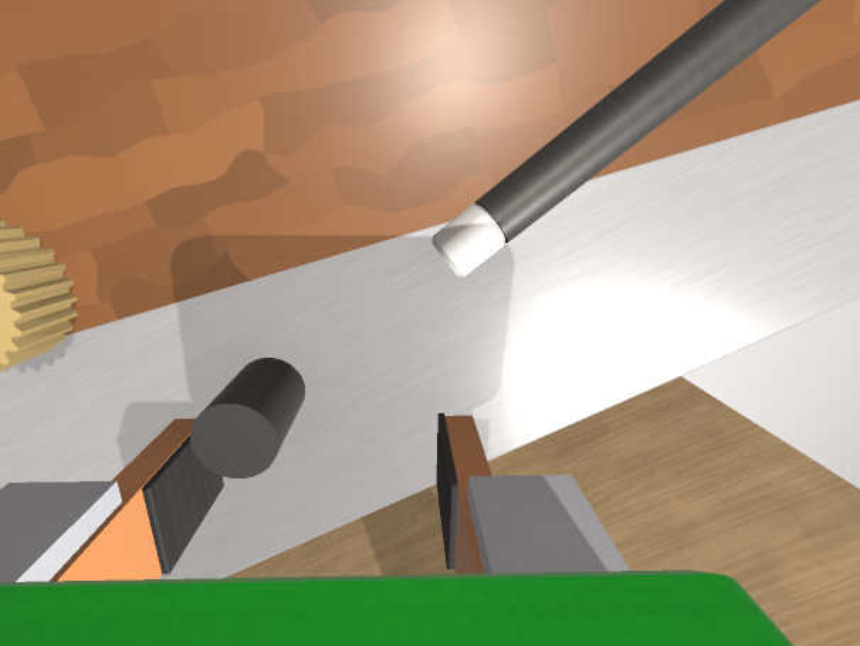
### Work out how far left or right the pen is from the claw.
Maybe 0.058 metres right.

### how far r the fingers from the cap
0.022 metres.

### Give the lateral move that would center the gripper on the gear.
0.058 metres left or so.

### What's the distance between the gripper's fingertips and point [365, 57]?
Estimated at 0.081 metres.

